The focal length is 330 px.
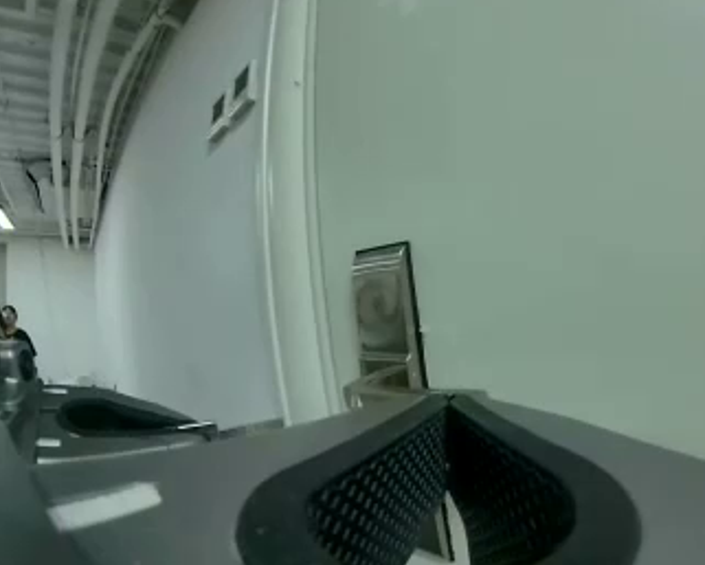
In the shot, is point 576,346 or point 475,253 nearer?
point 576,346

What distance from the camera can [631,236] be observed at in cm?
15.2

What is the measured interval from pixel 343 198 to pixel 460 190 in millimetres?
141

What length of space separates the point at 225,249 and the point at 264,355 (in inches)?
8.17

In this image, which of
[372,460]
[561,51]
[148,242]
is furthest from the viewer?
[148,242]

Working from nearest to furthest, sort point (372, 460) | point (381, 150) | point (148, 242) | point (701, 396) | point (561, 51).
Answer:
1. point (372, 460)
2. point (701, 396)
3. point (561, 51)
4. point (381, 150)
5. point (148, 242)

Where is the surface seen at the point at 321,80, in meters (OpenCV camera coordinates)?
(-0.049, -0.243, 0.374)

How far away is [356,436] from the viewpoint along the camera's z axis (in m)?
0.089

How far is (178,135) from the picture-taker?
34.37 inches

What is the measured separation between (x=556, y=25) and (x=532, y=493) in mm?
279

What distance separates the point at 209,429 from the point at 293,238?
0.245 m

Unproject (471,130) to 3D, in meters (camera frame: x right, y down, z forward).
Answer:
(0.088, -0.119, 0.231)

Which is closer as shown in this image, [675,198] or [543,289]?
[675,198]

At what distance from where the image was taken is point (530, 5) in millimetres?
178

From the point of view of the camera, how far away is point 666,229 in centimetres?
13.5

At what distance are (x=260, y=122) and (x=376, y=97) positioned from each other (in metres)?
0.210

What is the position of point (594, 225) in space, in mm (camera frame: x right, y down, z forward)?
(150, -34, 169)

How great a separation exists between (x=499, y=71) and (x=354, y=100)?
16.8cm

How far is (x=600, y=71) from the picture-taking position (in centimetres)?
15.0

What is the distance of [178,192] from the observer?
0.833 metres

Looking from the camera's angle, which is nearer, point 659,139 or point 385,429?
point 385,429

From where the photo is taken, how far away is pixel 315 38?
389mm

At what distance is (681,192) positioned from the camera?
125 mm
